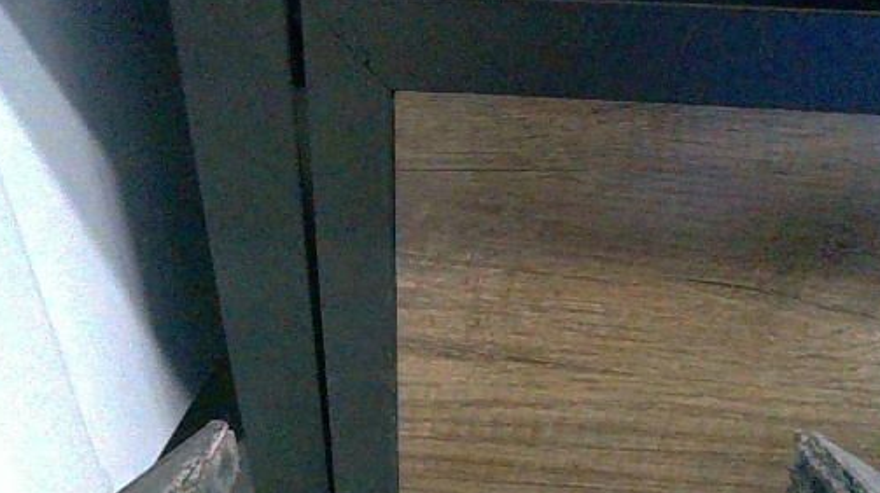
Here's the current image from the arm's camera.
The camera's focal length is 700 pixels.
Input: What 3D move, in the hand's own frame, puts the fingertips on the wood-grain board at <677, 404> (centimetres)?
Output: right 8.7 centimetres, down 11.3 centimetres, forward 15.4 centimetres
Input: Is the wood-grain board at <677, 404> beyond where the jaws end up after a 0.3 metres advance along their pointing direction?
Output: no
